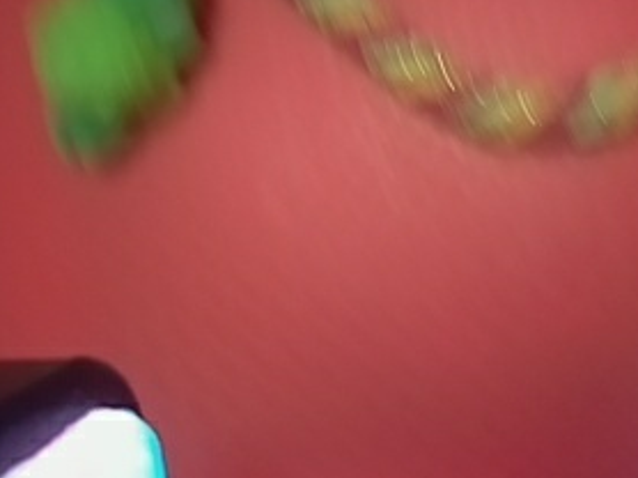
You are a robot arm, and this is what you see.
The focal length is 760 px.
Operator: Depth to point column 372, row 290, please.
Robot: 0.253 metres
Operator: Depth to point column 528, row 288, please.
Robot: 0.239 metres
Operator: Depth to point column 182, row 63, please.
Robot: 0.267 metres
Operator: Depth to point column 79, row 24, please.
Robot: 0.272 metres
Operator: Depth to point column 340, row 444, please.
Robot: 0.258 metres
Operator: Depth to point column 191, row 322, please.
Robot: 0.270 metres
